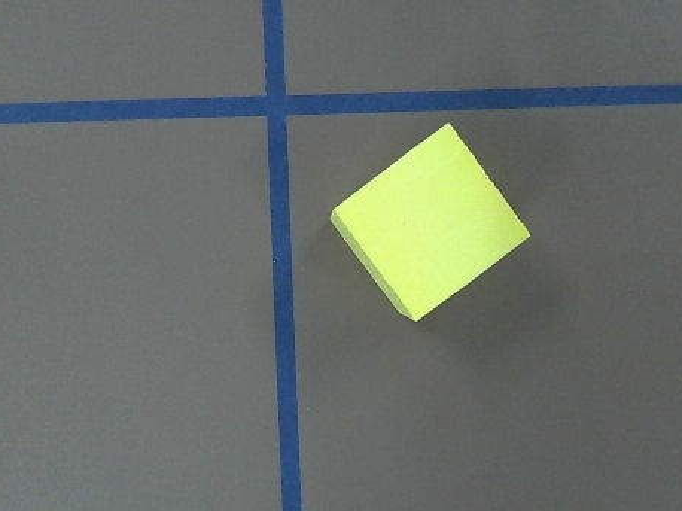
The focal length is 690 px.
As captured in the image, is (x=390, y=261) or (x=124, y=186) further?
(x=124, y=186)

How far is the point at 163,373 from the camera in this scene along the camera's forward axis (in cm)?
34.8

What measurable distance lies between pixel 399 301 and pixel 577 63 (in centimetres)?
16.2

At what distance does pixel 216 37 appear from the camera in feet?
1.148

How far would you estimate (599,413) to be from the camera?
1.171 ft

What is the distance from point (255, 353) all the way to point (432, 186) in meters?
0.127

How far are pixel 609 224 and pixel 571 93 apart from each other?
7.0 cm

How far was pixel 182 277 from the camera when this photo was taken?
348 mm

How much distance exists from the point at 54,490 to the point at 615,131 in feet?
1.113

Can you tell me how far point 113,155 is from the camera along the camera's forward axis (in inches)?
13.68

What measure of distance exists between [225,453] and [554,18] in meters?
0.278

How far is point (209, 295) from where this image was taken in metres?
0.349

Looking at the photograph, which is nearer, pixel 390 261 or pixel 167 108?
pixel 390 261

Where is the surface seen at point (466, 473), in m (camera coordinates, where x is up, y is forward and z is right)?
(-0.113, 0.354, 0.065)

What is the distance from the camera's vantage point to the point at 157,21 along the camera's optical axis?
34.9 cm

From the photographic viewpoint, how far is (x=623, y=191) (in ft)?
1.174

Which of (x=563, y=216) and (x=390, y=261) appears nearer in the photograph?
(x=390, y=261)

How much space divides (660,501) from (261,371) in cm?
22.0

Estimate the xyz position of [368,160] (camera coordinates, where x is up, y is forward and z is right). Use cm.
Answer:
(4.8, 35.3, 1.4)

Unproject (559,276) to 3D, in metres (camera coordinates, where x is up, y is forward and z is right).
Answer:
(-0.011, 0.356, 0.113)

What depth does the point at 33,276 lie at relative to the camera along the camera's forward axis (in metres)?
0.345
